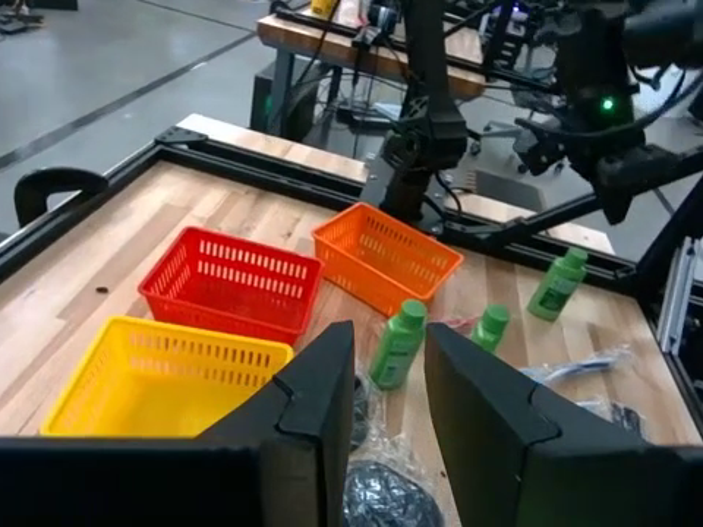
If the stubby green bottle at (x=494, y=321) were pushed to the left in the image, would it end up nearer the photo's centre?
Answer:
yes
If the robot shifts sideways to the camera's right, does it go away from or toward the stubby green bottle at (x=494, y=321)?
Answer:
toward
